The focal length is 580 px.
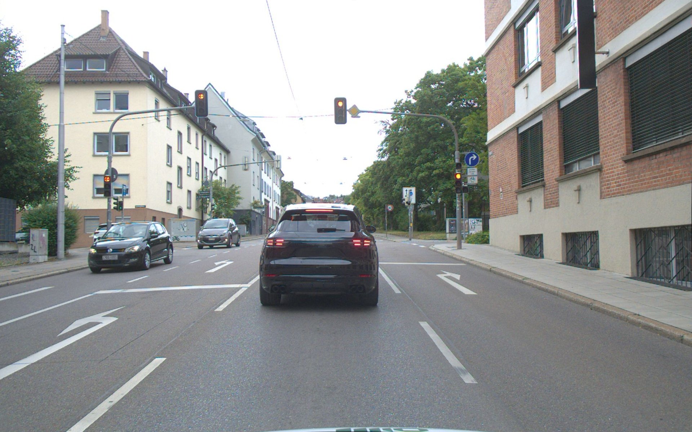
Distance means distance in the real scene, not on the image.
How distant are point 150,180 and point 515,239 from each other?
29.6 metres

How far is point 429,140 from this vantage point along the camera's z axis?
174ft

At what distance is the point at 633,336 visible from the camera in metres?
7.60

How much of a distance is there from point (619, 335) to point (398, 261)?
12105 mm

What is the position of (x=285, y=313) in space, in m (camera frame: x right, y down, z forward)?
(-1.04, 1.50, 9.13)

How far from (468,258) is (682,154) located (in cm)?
901

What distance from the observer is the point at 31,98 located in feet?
81.0

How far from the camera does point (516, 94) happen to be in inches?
829

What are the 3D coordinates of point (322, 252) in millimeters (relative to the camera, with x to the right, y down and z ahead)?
(-457, 586, 8926)

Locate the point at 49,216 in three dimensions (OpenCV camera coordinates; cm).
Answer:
(-1140, 16, 2198)

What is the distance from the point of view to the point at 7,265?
62.6ft

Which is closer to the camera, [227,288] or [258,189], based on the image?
[227,288]

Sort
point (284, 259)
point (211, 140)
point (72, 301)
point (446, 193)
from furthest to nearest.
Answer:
point (211, 140) → point (446, 193) → point (72, 301) → point (284, 259)

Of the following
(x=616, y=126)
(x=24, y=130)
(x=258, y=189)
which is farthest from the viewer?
(x=258, y=189)

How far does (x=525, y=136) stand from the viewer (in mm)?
20837

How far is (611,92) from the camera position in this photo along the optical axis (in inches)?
549

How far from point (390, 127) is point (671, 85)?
40.3 m

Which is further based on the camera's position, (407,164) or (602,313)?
(407,164)

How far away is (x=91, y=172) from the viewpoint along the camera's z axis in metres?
41.6

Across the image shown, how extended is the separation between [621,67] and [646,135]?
1.71 meters

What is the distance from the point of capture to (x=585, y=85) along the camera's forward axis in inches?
546

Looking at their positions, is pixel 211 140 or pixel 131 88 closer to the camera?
pixel 131 88

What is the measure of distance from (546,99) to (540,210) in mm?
3359
